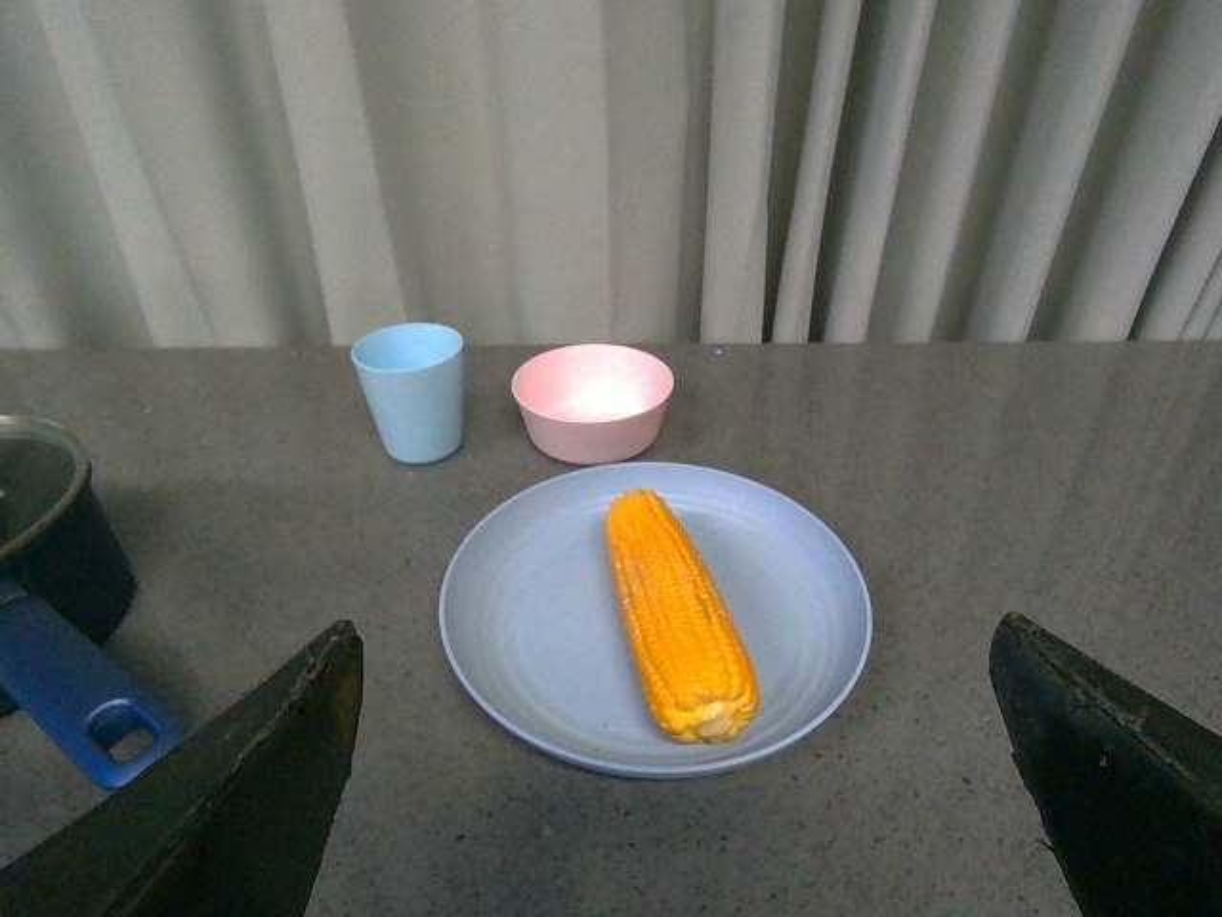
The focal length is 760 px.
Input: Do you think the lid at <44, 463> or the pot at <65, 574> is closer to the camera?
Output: the pot
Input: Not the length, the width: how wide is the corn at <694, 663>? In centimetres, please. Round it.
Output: approx. 5 cm
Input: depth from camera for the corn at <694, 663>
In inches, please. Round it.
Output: approx. 13 in
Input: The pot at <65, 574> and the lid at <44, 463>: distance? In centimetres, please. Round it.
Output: approx. 10 cm
